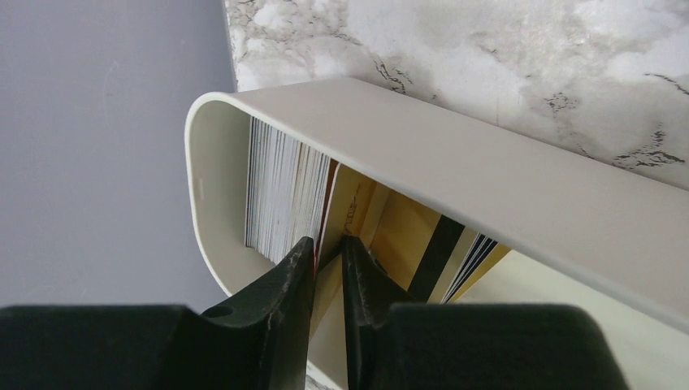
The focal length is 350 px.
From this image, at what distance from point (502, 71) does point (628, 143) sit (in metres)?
0.05

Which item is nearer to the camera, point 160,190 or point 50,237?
point 50,237

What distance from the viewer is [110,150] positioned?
0.23 m

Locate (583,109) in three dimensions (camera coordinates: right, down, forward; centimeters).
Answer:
(8.5, -3.2, 12.5)

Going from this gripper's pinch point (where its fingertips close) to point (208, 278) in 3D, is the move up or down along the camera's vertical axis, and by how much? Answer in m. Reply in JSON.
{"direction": "down", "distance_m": 0.053}

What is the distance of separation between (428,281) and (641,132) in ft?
0.30

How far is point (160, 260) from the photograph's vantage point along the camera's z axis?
10.82 inches

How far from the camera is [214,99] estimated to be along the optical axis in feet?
0.43

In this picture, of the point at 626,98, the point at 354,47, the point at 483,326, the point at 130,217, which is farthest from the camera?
the point at 130,217

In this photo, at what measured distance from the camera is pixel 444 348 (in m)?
0.03

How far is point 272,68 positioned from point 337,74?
0.166 ft

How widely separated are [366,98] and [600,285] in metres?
0.11

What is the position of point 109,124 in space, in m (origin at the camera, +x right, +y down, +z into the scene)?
(-0.154, -0.048, 0.224)

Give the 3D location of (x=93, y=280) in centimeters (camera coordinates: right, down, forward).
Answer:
(-17.5, 5.6, 24.0)

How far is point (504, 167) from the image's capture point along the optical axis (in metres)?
0.11

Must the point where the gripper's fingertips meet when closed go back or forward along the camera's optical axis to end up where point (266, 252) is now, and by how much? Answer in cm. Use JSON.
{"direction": "forward", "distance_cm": 3.4}

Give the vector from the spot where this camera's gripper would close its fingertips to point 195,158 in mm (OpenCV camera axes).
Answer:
(-59, -37, 2)

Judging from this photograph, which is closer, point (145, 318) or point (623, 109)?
point (145, 318)

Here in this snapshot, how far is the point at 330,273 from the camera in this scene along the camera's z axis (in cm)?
14.6

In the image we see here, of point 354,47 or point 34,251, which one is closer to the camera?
point 354,47

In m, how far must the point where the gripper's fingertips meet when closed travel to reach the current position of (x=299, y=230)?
0.02

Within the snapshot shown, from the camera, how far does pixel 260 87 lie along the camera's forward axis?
0.22m

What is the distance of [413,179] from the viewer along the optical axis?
9.3 cm

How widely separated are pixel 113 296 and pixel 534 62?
0.29m

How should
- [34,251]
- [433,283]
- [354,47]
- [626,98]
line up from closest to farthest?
[626,98] → [433,283] → [354,47] → [34,251]

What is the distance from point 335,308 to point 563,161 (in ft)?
0.36

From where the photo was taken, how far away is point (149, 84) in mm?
237
